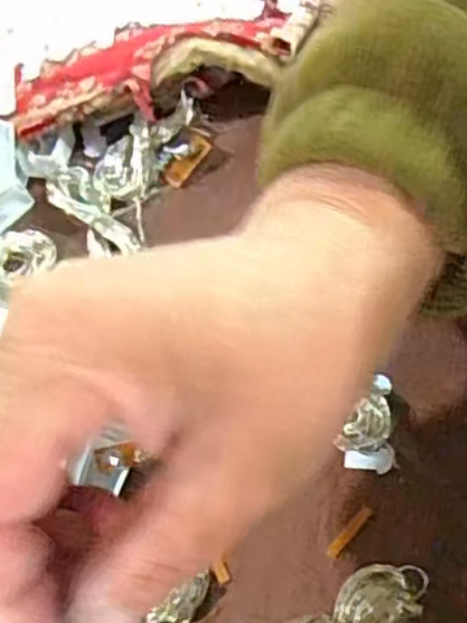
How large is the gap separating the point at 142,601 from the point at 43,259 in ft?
0.66

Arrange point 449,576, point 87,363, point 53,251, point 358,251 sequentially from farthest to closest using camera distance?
point 53,251 → point 449,576 → point 358,251 → point 87,363

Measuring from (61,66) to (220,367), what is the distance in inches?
9.52

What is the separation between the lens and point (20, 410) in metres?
0.15

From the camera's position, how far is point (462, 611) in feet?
0.82

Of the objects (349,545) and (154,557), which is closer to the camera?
(154,557)

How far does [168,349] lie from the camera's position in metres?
0.15

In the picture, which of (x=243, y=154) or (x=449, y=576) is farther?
(x=243, y=154)

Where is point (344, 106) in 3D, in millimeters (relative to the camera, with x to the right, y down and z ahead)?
(28, -49, 205)

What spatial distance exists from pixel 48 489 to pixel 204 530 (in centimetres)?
3.3

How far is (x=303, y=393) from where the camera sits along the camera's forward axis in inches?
6.43

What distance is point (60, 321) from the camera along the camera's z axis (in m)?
0.15

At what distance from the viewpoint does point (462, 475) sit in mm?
271

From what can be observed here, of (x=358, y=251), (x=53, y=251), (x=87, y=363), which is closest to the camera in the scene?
(x=87, y=363)

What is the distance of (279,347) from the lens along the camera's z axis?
0.530 feet

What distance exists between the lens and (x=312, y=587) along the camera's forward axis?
0.26 metres

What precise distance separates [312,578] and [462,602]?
0.175ft

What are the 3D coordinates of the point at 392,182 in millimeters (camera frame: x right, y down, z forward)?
(38, -30, 192)

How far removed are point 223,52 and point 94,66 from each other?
0.06m

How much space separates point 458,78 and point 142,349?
0.10 meters

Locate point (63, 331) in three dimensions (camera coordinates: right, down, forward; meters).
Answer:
(-0.031, 0.004, 0.148)

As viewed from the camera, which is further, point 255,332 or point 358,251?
point 358,251

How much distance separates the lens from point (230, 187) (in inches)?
13.63
